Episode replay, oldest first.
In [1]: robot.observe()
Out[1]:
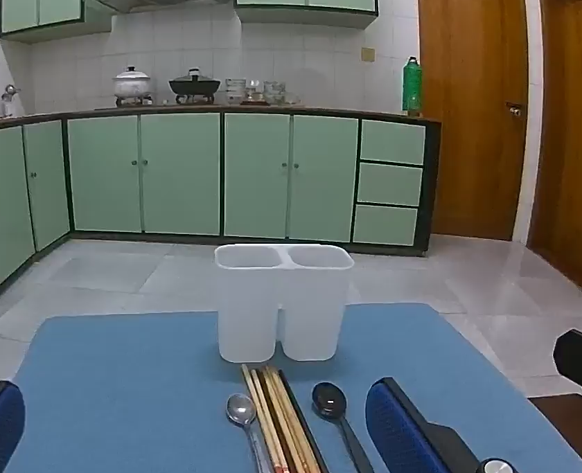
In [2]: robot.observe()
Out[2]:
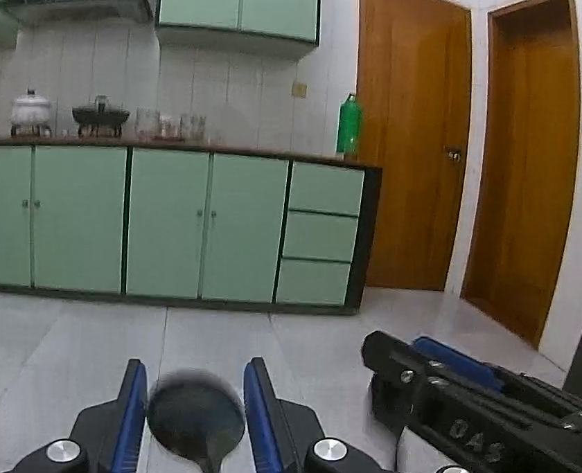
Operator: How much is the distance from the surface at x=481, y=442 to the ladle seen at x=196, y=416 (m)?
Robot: 0.09
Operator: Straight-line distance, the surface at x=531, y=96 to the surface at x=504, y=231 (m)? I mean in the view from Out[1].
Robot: 1.00
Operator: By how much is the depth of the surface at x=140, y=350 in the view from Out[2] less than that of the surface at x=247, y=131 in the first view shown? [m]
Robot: 0.68
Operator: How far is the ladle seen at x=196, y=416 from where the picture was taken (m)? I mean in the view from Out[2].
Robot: 0.12
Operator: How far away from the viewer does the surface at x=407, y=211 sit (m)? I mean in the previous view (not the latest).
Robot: 2.31
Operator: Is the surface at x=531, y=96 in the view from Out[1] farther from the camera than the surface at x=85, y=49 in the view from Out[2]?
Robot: yep
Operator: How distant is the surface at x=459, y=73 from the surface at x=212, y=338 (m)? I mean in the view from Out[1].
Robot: 2.71
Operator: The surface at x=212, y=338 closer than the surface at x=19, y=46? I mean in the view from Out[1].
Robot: yep
